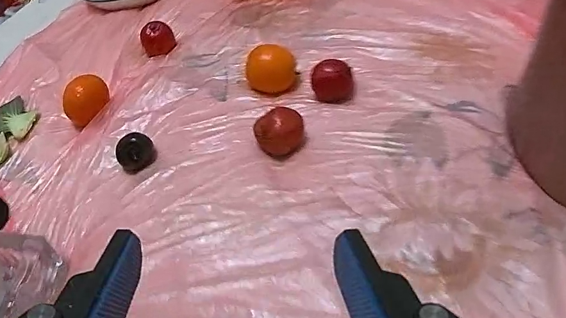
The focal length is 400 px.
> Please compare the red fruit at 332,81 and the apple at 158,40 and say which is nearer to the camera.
red fruit
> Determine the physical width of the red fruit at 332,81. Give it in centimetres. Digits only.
3.2
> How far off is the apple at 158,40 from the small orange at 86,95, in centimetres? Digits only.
9.3
